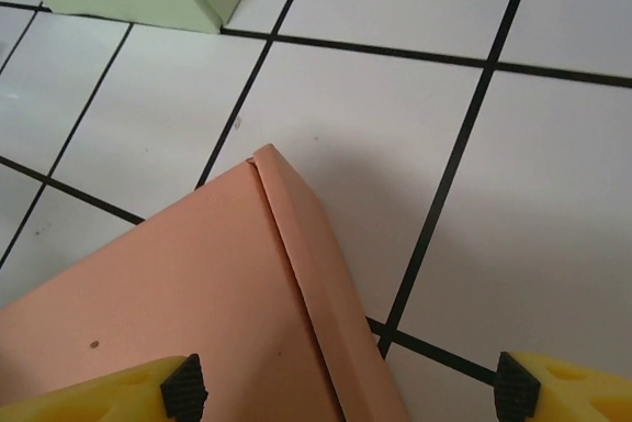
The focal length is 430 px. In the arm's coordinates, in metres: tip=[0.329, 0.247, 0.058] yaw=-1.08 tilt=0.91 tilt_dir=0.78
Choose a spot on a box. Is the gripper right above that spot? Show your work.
Box: at (198, 324)
Where the gripper would land: (356, 378)
Offset right in the image ≈ -0.043 m
Offset up in the image ≈ 0.014 m
Image right, in the arm's axes = (cos(yaw), sin(yaw)) = (cos(-1.08), sin(-1.08)) = (0.471, -0.882)
Image up, in the arm's axes = (-sin(yaw), cos(yaw)) = (0.882, 0.471)
Move = offset right × image right + offset up × image up = -0.043 × (0.471, -0.882) + 0.014 × (0.882, 0.471) = (-0.008, 0.045) m
Target = tip + move = (0.329, 0.247) + (-0.008, 0.045) = (0.321, 0.292) m
Distance to move = √((-0.008)² + 0.045²) = 0.046 m
Lined up (within 0.02 m)? 0.046 ≥ 0.02, so no
